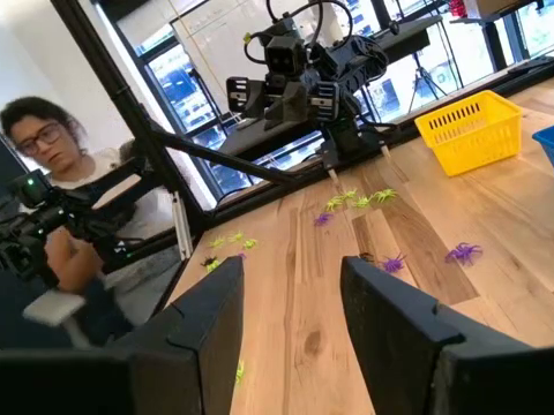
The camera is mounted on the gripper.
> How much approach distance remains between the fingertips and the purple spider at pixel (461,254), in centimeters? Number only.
23.6
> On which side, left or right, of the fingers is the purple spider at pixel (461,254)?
right
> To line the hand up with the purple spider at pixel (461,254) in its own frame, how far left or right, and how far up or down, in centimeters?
right 18.7 and down 11.7
